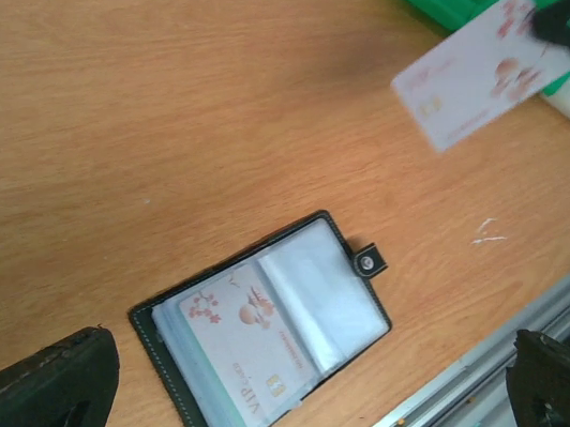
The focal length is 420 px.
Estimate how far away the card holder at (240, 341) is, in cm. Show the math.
True span ≈ 15.0 cm
Edge pixels: (167, 391), (369, 285)
Span in the image = √((369 − 167)² + (391 − 285)²) = 228 px
Distance = focal length × true span ÷ span in the image = 420 × 15.0 ÷ 228 = 27.6 cm
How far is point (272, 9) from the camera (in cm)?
36.9
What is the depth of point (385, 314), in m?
0.31
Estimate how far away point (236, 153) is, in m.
0.31
